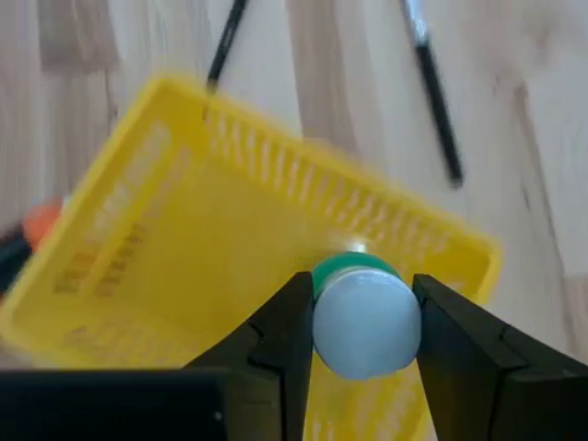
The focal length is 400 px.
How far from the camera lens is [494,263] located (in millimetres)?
147

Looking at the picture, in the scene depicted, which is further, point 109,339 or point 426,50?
point 426,50

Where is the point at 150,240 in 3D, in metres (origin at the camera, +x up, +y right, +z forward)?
(-0.010, -0.069, 0.197)

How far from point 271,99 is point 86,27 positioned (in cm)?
10.5

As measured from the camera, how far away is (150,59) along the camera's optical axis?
21.8 centimetres

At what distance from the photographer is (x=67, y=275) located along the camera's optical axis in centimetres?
15.8

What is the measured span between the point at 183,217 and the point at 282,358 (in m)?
0.15

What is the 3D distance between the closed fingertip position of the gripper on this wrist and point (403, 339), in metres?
0.02

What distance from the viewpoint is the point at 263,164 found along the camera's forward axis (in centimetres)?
18.5

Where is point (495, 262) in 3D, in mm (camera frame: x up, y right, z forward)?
(-16, 78, 147)

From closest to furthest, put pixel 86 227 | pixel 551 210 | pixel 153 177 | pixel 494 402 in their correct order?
pixel 494 402, pixel 86 227, pixel 153 177, pixel 551 210

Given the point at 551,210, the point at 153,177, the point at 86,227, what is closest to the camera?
the point at 86,227

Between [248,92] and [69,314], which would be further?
[248,92]

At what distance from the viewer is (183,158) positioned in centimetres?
19.3

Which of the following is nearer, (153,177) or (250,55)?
(153,177)

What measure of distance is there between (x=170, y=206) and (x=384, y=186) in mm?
108

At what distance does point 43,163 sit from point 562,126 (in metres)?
0.28

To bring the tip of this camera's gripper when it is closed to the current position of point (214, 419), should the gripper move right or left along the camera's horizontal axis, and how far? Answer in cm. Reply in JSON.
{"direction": "left", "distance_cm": 2.7}

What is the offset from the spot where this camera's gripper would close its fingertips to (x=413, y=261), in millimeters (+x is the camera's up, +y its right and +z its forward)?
(-2, 40, 86)

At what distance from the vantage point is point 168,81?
0.15 meters

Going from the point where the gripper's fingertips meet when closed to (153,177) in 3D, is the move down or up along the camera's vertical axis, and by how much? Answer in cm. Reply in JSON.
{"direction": "up", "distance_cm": 3.8}

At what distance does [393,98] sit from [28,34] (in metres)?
0.20

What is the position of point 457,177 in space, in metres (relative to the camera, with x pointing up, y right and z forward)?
(0.023, 0.088, 0.208)

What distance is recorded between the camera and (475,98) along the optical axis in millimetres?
217

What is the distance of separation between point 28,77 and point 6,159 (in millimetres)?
44

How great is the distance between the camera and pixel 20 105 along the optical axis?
21.3 cm

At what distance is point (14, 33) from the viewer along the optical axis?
0.22 m
